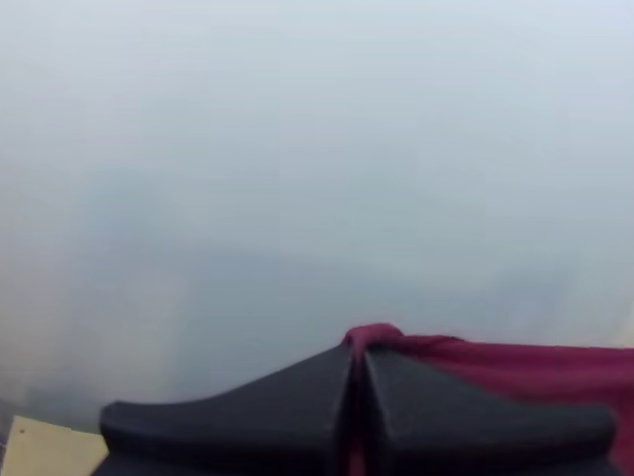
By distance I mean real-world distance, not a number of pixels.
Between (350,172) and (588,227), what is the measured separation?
52.6 cm

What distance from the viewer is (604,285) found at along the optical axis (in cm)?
72.2

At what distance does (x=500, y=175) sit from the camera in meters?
0.53

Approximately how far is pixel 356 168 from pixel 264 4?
0.797ft

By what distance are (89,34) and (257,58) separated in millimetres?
221

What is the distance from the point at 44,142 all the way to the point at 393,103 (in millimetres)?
466

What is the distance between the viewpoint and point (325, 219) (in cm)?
51.1

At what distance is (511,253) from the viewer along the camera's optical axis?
0.60 metres

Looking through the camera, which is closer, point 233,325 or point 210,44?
point 210,44

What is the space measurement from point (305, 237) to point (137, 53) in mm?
332

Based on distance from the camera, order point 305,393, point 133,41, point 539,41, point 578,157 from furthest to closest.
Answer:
point 578,157 > point 539,41 > point 133,41 > point 305,393

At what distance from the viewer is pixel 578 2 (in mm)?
401

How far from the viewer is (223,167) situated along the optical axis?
0.45 metres

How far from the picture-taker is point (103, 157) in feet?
1.36

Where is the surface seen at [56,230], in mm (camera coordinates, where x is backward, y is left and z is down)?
(-440, 375, -15)

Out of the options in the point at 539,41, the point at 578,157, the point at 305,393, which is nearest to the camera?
the point at 305,393

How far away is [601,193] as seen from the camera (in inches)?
22.93

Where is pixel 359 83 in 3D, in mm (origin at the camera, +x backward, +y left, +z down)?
(-433, -49, -191)

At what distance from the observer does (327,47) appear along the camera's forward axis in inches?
15.99

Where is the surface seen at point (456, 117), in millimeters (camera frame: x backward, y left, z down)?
(-472, -189, -169)

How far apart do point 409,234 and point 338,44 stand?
0.29 m

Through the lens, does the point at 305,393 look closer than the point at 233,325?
Yes

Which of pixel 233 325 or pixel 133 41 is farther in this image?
pixel 233 325
